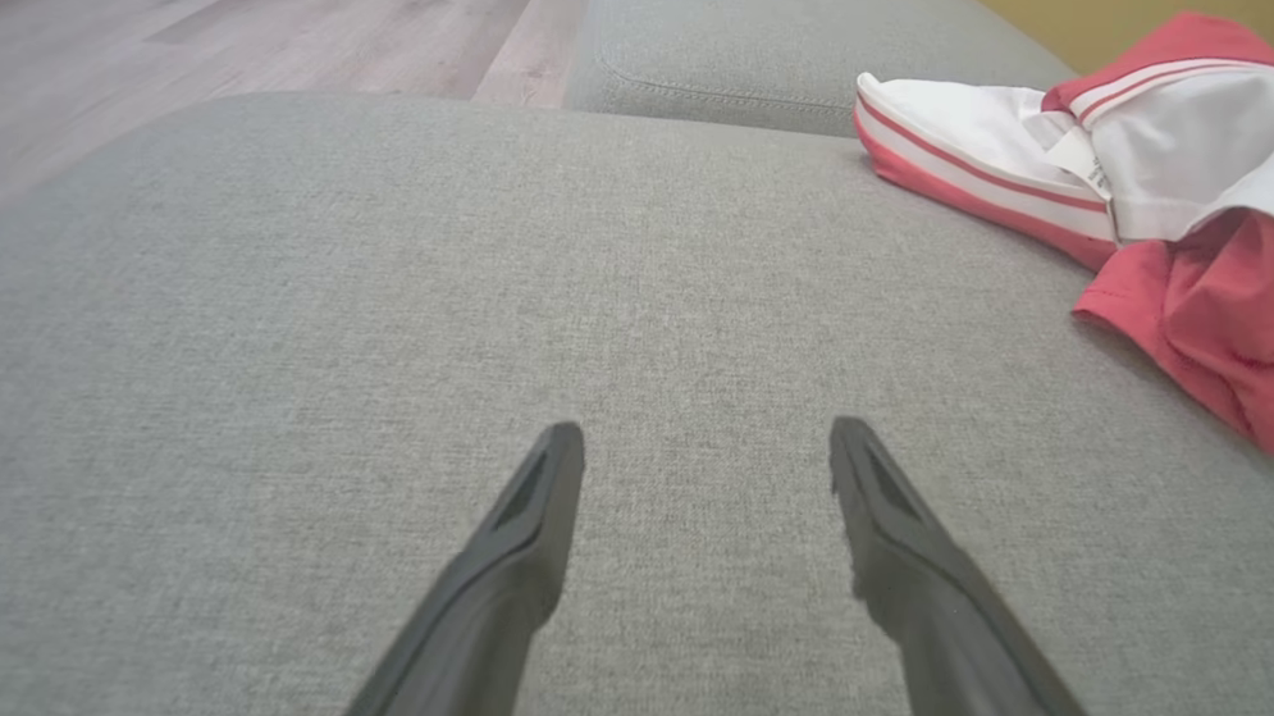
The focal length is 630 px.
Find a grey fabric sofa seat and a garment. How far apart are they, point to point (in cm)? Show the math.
Grey fabric sofa seat: pixel (238, 359), depth ≈ 18.3 cm
Garment: pixel (1246, 195), depth ≈ 19.1 cm
Difference across the image ≈ 31.5 cm
Depth difference = 19.1 − 18.3 = 0.8 cm
Distance = √(difference across the image² + depth difference²) = √(31.5² + 0.8²) = 31.5 cm
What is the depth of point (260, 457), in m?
0.160
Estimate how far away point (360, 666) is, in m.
0.129
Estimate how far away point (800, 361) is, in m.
0.204
